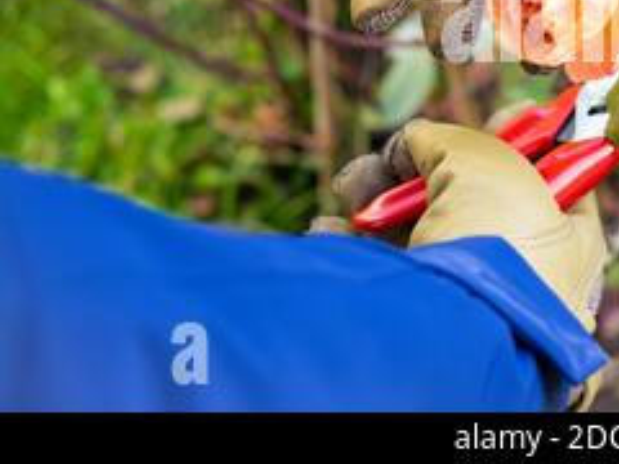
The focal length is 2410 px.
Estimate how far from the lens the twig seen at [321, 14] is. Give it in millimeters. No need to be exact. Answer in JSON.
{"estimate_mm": 1455}

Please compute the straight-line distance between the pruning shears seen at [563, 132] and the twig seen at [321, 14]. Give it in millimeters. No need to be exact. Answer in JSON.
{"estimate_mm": 481}

